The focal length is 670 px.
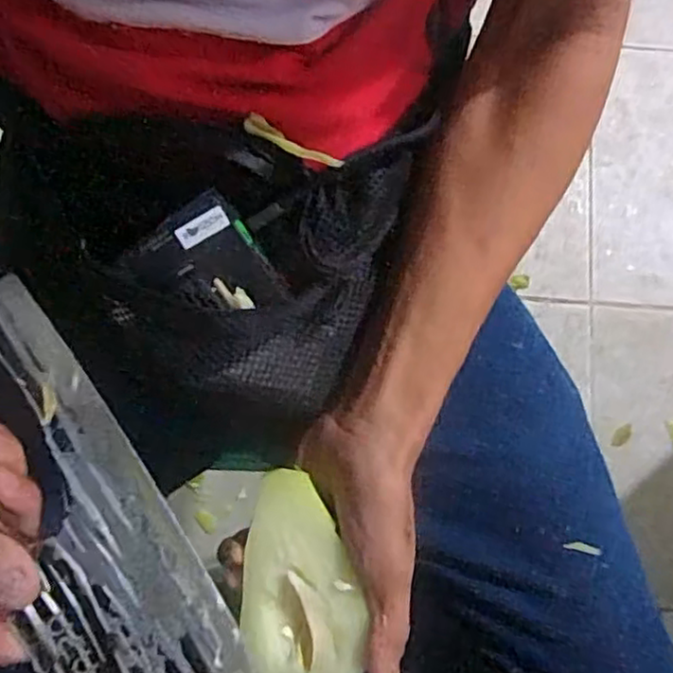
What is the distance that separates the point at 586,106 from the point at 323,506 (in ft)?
0.81

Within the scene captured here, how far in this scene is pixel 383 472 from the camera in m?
0.34

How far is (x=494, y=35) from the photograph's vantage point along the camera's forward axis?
34.9cm

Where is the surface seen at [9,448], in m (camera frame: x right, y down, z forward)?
(-0.156, 0.053, 0.316)

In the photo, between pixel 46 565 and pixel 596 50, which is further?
pixel 596 50

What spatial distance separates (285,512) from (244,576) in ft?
0.13

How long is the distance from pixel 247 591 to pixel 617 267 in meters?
0.78

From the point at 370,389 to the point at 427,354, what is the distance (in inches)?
1.37

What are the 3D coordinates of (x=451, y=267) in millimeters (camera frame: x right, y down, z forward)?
(59, -36, 353)

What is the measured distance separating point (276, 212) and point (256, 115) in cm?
4.7

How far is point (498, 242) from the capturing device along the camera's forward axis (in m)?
0.35

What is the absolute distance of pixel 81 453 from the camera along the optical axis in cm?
31.4

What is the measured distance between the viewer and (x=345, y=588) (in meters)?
0.34

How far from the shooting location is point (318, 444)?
36.4cm

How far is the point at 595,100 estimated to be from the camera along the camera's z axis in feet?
1.15

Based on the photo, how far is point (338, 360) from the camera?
0.38 meters

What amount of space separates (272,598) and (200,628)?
0.04 meters

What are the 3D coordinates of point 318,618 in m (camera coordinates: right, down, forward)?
(-0.010, 0.140, 0.339)

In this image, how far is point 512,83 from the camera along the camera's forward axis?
1.134 feet

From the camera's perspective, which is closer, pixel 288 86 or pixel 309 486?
pixel 288 86

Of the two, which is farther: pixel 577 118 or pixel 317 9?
pixel 577 118
